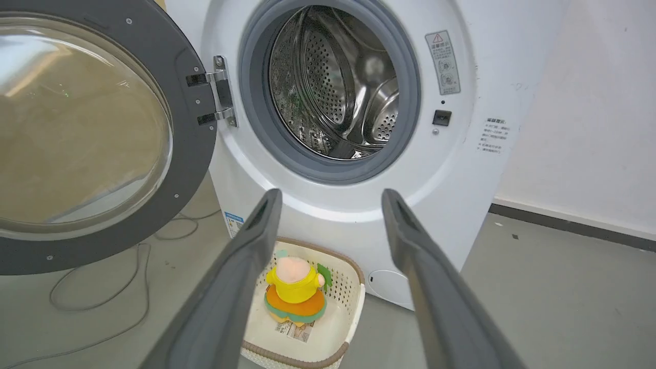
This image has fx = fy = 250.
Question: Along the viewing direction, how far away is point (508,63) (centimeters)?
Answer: I'd estimate 28.6 centimeters.

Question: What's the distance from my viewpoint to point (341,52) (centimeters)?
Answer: Close to 74.2 centimeters.

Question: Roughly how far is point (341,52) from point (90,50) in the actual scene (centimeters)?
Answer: Estimated: 59.8 centimeters.

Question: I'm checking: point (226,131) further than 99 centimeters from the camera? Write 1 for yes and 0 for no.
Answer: 0

